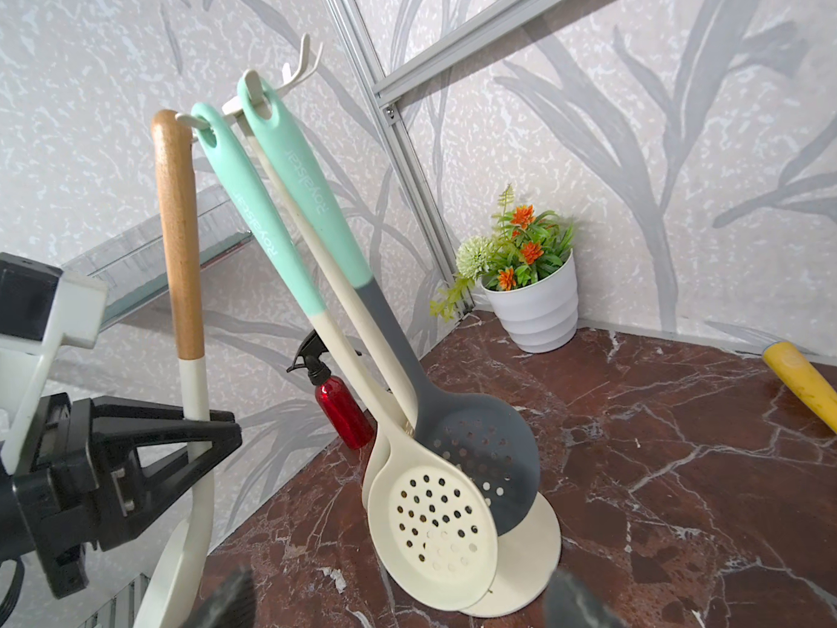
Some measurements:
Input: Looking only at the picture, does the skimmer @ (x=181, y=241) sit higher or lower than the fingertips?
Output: higher
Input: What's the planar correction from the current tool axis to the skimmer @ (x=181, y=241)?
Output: left 118 millimeters and up 41 millimeters
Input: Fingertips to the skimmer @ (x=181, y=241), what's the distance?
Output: 203 millimeters
